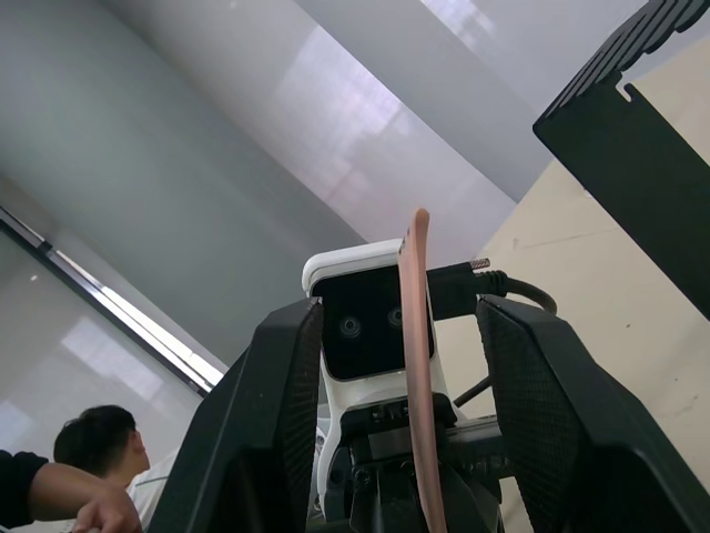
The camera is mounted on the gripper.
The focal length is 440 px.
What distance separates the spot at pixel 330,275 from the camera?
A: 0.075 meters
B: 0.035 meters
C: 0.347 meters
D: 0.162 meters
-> D
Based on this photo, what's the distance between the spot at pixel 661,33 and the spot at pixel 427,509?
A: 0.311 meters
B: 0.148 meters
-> B
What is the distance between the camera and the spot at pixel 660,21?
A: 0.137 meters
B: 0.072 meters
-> A
